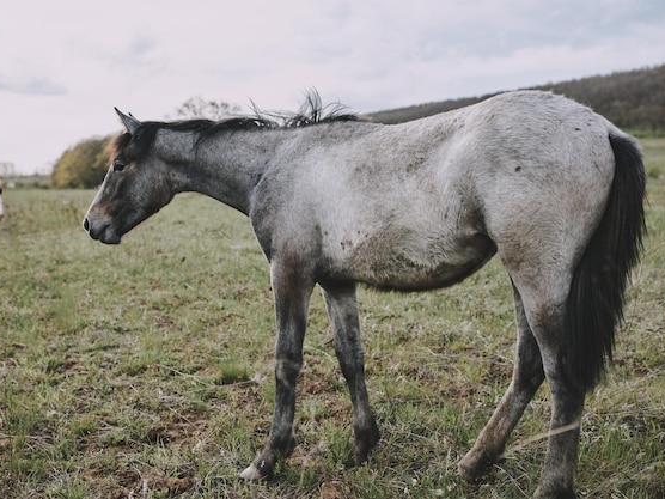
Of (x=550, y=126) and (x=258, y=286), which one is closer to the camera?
(x=550, y=126)

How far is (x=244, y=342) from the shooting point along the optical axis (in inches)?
212

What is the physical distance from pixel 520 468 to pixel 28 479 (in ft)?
10.5

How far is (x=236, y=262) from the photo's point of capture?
30.1 feet

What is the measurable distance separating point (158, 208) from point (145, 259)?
6.40m

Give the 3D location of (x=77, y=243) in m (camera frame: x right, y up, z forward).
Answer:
(-6.77, 0.16, 12.28)

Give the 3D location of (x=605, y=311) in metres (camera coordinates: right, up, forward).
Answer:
(1.35, -0.31, 2.33)

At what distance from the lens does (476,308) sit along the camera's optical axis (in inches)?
239

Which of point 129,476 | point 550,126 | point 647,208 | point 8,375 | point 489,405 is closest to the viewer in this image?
point 550,126

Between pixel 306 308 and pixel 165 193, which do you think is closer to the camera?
pixel 306 308

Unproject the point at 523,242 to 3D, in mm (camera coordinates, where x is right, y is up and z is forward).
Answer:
(918, 35, 2273)

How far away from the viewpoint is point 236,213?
61.8 ft

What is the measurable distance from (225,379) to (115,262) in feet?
20.6

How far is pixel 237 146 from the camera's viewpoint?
3.61 m

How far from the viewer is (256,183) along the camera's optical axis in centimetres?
349

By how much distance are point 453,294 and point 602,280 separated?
4.42 meters

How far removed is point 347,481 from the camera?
2.96 metres

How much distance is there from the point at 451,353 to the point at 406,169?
9.03ft

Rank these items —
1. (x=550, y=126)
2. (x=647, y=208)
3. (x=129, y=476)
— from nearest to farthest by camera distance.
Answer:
1. (x=550, y=126)
2. (x=129, y=476)
3. (x=647, y=208)

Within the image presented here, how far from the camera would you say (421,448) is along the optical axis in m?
3.28

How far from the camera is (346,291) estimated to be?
3327mm

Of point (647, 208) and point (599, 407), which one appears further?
point (647, 208)

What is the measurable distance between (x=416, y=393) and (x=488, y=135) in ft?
7.97
